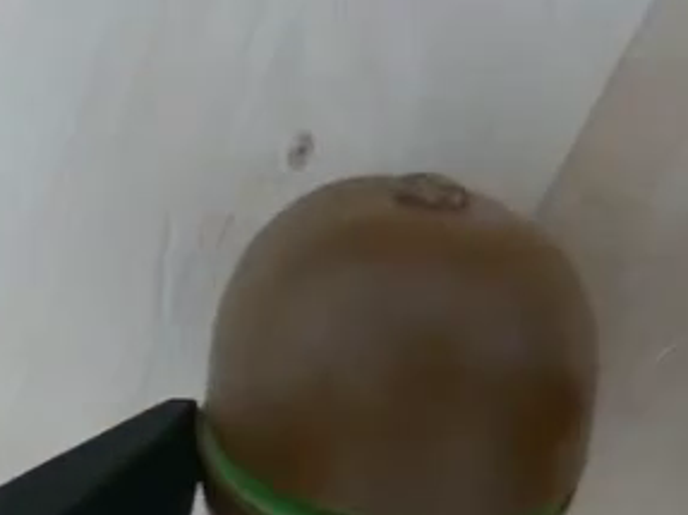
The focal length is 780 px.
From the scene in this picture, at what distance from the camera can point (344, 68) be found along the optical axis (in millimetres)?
123

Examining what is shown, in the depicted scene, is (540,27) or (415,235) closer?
(415,235)

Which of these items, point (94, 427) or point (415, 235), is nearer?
point (415, 235)

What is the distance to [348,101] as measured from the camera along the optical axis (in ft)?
0.408

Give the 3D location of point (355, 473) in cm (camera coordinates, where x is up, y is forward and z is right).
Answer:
(-2.5, 8.7, 0.1)

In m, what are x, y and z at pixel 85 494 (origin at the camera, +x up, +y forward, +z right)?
(-0.023, 0.076, -0.025)

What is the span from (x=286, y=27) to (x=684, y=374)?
8.4 cm

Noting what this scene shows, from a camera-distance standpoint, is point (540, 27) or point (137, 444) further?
point (540, 27)

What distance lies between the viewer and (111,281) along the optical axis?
0.137 metres

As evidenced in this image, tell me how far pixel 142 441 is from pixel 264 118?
5.8 centimetres

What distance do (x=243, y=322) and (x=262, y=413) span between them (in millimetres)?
12

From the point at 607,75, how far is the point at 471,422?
60mm

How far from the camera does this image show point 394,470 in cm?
8.7

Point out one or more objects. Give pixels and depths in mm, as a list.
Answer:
- kiwi (401, 410): 87 mm

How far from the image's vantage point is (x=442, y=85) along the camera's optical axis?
121 mm

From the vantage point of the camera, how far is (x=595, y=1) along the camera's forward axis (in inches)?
4.53

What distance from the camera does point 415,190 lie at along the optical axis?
103mm

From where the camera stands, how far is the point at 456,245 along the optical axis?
3.66 inches
